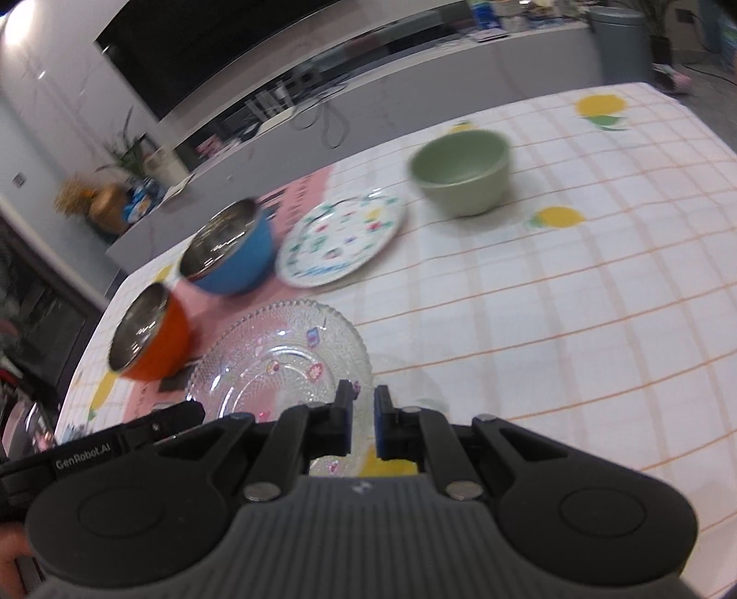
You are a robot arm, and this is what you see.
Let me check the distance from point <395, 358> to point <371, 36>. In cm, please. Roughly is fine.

164 cm

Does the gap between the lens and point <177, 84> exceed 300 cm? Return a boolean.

False

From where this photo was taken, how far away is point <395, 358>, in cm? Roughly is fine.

Somewhere near 25 cm.

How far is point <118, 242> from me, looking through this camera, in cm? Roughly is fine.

Looks like 194 cm.

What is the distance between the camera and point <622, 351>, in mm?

Close to 171 mm.

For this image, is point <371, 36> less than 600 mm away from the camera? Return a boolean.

False

